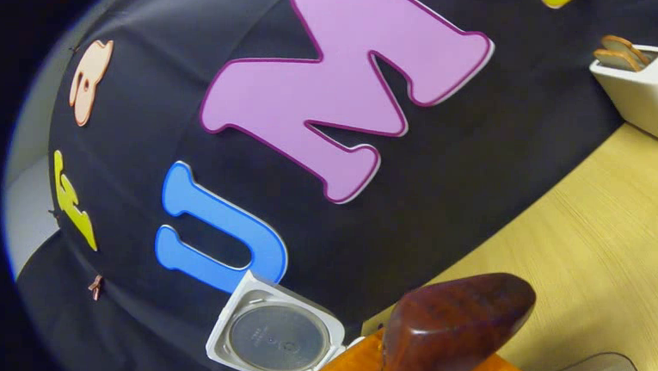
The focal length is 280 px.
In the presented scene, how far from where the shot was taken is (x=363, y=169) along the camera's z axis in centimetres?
41.5

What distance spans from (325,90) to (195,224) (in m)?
0.37

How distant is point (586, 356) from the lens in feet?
0.54

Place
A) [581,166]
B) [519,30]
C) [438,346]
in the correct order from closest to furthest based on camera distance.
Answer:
[438,346], [519,30], [581,166]

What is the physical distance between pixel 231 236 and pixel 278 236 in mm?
96

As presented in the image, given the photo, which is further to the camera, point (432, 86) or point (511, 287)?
point (432, 86)

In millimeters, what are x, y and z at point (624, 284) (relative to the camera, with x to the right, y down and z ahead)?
(384, 146, 182)

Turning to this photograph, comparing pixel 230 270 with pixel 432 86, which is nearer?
pixel 432 86

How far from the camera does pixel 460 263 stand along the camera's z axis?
0.57 m

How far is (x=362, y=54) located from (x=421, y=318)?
0.36m

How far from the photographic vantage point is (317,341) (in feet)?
1.51

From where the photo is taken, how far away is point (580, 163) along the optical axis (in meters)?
0.39

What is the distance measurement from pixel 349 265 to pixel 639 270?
1.741ft

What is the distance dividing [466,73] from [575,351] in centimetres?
47.9

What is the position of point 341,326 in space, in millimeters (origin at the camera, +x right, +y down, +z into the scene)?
(7, 290, 446)

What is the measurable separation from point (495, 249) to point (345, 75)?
0.49 m

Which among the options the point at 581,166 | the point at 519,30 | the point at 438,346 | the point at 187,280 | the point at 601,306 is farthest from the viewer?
the point at 187,280

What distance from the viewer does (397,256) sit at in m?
0.53

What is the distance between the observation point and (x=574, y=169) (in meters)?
0.40

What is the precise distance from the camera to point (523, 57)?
30.4cm

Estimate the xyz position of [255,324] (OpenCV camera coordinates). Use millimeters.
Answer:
(-152, 273, 430)

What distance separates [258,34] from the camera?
0.32 m
